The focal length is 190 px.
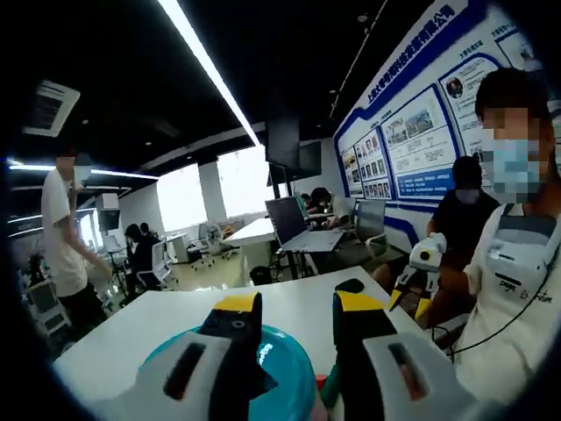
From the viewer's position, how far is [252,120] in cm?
334.7

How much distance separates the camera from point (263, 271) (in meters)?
2.23

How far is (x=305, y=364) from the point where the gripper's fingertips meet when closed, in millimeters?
93

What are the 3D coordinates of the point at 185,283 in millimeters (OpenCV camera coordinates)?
(-1897, 1251, 2659)

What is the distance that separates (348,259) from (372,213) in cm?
58.2

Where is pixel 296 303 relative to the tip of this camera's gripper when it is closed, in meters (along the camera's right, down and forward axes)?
(0.014, 0.257, 0.441)

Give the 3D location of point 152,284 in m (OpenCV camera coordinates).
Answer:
(-1.924, 0.981, 1.813)

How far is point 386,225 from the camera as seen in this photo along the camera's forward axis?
8.745ft

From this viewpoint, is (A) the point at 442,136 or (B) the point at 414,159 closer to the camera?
(A) the point at 442,136

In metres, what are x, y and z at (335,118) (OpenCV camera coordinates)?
(0.962, -2.141, 3.749)

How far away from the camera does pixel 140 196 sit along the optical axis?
438.4 cm

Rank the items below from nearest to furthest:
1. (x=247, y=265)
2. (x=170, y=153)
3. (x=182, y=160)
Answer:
1. (x=247, y=265)
2. (x=170, y=153)
3. (x=182, y=160)

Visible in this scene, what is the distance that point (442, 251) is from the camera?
0.974ft

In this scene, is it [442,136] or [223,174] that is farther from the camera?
[223,174]

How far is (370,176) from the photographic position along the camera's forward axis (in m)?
2.88

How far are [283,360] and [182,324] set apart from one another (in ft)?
1.83

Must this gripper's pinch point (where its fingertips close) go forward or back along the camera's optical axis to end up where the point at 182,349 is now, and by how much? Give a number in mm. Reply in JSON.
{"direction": "back", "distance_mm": 78}

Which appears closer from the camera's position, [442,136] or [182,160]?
[442,136]

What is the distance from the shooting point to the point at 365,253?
1.73 meters

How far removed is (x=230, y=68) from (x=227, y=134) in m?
2.10

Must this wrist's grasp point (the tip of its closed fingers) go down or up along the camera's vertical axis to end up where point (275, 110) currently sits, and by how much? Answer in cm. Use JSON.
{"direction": "up", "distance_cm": 52.3}

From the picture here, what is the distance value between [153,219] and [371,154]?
5910mm

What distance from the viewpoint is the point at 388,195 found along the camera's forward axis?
2399 millimetres

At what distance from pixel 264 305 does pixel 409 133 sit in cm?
204.9

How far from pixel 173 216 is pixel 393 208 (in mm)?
5410

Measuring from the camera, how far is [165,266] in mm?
2144

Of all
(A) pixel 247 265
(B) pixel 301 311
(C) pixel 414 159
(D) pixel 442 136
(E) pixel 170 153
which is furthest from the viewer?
(E) pixel 170 153
